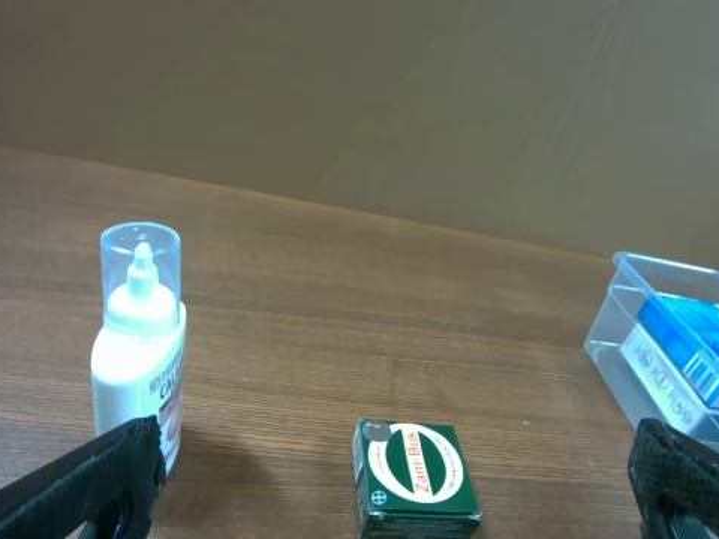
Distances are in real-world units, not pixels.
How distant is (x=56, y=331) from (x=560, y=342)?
0.42 m

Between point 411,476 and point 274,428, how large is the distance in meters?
0.09

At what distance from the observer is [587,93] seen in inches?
21.51

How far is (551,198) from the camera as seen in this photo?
0.61 meters

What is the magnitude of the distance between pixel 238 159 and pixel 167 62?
0.12 meters

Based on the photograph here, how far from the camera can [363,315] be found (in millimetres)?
432

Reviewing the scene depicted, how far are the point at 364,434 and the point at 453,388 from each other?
11.4 cm

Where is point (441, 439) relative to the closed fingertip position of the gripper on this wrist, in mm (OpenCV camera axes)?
(42, 68, 192)

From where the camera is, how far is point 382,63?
533 millimetres

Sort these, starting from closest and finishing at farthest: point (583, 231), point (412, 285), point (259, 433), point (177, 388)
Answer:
point (177, 388), point (259, 433), point (412, 285), point (583, 231)

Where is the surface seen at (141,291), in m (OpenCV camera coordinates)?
(-0.087, 0.009, 0.202)

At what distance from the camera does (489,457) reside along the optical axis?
12.56 inches

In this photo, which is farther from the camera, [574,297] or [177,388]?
[574,297]

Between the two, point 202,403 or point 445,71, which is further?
point 445,71

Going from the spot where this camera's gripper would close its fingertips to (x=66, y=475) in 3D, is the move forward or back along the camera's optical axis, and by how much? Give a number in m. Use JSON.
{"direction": "back", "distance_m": 0.022}

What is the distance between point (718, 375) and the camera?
322 millimetres

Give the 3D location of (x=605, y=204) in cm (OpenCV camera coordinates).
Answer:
(32.7, -8.7, 61.9)

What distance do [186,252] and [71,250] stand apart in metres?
0.09

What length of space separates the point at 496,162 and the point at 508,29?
0.15 meters

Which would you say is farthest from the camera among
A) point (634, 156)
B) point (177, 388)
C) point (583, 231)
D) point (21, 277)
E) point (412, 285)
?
point (583, 231)

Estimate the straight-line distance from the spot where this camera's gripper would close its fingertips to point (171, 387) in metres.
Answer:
0.16

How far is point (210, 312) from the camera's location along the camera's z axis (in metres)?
0.40

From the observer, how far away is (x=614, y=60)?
52.7 cm

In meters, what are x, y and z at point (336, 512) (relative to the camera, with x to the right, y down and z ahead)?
(-0.012, 0.133, 0.267)

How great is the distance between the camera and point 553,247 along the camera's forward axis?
653 millimetres

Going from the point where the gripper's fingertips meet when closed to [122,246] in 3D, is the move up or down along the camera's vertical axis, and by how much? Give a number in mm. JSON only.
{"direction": "up", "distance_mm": 43}

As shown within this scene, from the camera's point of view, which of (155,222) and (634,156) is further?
(634,156)
